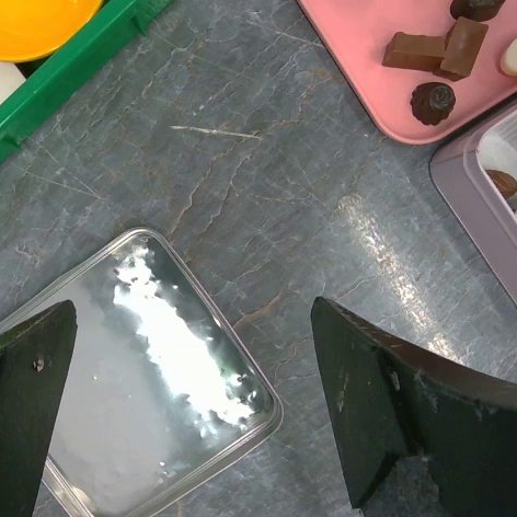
* **the pink tray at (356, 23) approach depth from the jaw tips (centimeters):** 24.1
* **fingertip-to-pink tray lateral offset (centimeters; positive means left):** -11.6
